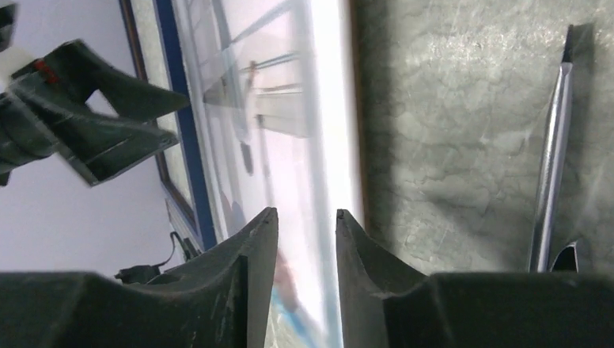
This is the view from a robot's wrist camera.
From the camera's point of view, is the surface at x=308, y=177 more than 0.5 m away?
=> No.
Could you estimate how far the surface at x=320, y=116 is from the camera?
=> 18.3 cm.
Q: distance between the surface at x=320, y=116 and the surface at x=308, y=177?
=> 4.6 cm.
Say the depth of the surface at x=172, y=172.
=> 71.6 cm.
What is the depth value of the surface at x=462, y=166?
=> 12.7 cm.
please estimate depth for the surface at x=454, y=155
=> 12.8 cm.
